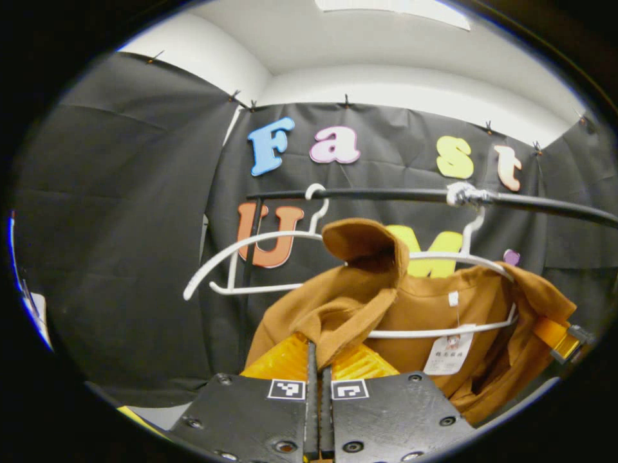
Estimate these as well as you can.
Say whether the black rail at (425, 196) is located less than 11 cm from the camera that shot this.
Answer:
No.
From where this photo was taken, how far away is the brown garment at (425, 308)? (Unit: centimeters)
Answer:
About 17.5 cm.
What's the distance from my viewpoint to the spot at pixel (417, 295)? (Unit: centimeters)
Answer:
About 18.6 cm.
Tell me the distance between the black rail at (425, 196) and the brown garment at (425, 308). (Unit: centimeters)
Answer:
About 14.3 cm.
